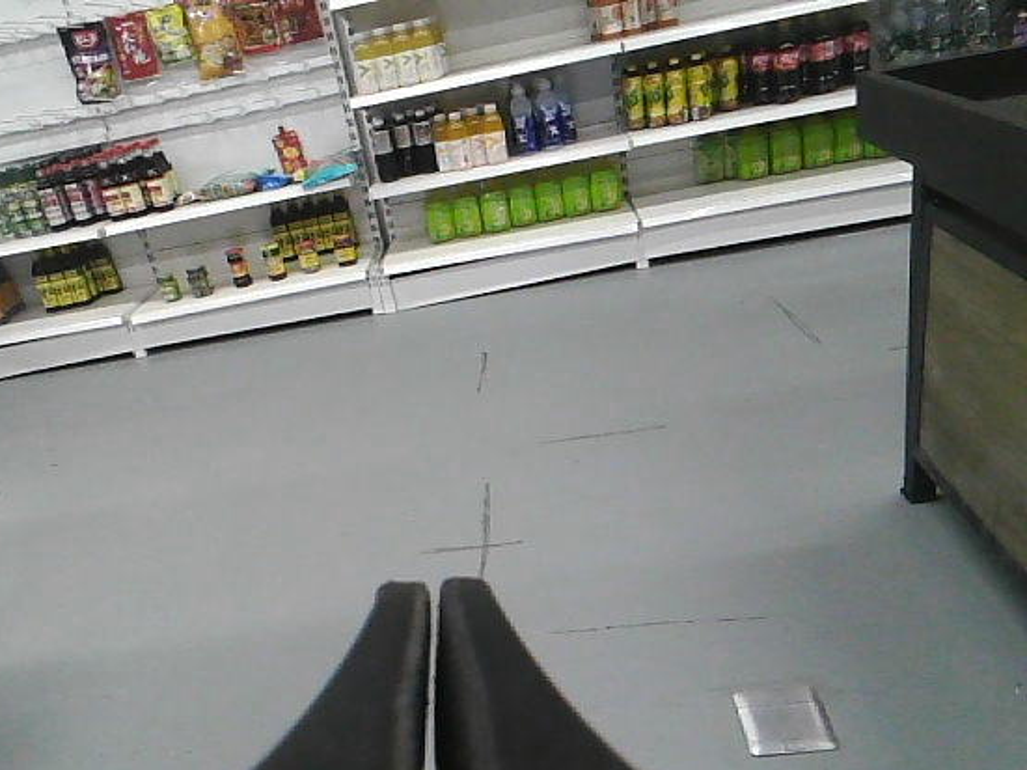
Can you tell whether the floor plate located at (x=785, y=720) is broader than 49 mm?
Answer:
Yes.
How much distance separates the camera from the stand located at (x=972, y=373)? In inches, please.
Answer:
54.0
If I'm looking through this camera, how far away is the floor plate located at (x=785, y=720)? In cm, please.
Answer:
129.3
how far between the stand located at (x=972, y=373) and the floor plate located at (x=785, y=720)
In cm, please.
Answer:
58.1
